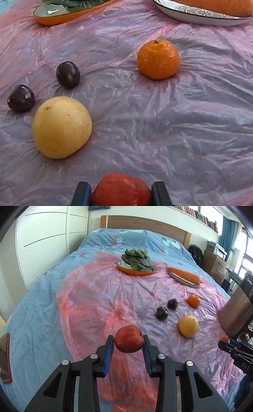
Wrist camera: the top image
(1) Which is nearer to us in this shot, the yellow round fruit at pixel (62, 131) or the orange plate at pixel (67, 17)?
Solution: The yellow round fruit.
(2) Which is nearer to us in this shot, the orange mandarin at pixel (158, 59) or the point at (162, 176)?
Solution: The point at (162, 176).
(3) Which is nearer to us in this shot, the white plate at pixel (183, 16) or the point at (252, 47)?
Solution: The point at (252, 47).
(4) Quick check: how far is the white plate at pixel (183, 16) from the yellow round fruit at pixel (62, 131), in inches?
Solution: 9.9 in.
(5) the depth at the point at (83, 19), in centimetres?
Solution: 34.5 cm.
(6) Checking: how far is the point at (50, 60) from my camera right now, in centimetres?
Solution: 28.1 cm.
